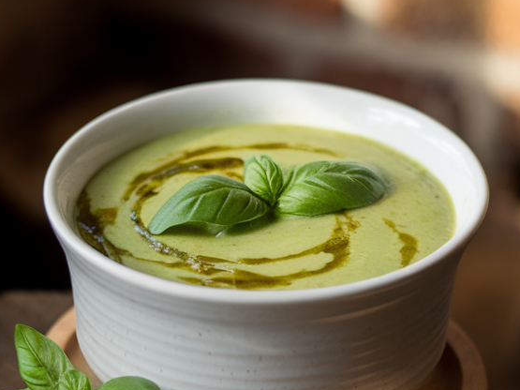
### Give me the depth of the white ceramic bowl. I need it in cm.
47.6 centimeters

### Guess how far the point at 289,244 is from the lens. I need it in cm.
51.7 centimeters

### Along the viewing direction, how far away is the point at 116,353? I need it in cm.
50.5 centimeters

### Need depth of the point at 105,335 from the camera. I need it in cm.
50.6 centimeters

